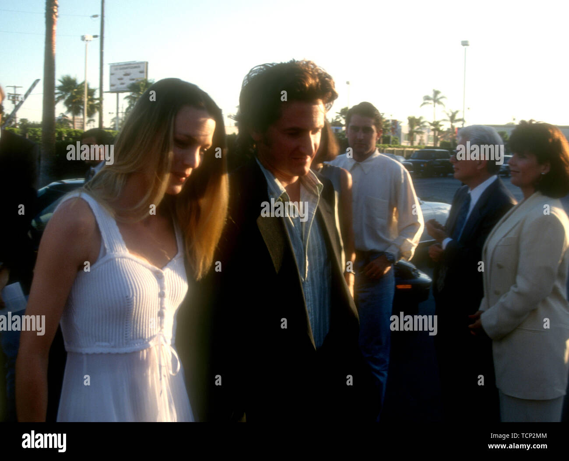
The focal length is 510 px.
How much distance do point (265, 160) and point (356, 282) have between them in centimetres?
188

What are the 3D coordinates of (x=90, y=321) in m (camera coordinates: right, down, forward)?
(-0.55, 0.26, 1.46)

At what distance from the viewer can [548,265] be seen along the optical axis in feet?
7.98

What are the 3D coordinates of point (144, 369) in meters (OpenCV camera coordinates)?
(-0.43, 0.42, 1.55)

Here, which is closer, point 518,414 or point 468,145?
point 518,414

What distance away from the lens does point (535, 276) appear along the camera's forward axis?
7.99 feet

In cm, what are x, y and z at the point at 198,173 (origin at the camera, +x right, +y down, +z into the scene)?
(-31, -21, 185)

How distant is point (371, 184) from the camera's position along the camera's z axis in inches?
148

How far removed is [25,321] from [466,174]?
2.56 m

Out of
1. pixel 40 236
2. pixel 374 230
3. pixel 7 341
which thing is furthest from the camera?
pixel 40 236

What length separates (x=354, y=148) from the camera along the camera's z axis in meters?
3.87

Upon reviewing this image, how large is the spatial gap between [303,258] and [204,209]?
415 millimetres

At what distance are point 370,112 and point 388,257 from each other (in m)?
1.12

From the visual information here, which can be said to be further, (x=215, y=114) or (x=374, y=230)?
(x=374, y=230)

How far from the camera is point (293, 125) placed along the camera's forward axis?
191 centimetres

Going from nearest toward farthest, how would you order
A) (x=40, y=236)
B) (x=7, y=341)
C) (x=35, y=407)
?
(x=35, y=407) < (x=7, y=341) < (x=40, y=236)

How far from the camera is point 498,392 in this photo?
9.17 feet

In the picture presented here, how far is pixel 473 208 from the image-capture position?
10.0 ft

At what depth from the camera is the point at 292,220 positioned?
1949 mm

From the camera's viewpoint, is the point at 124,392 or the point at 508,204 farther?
the point at 508,204

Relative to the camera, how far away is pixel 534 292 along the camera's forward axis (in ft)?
7.99

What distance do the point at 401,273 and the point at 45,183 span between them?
9566mm

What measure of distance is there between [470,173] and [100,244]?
2.36m
